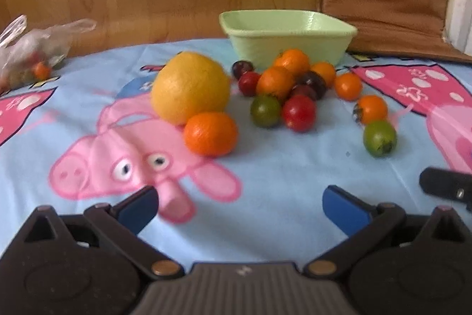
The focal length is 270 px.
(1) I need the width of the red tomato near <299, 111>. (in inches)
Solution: 1 in
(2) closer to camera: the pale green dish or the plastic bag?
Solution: the pale green dish
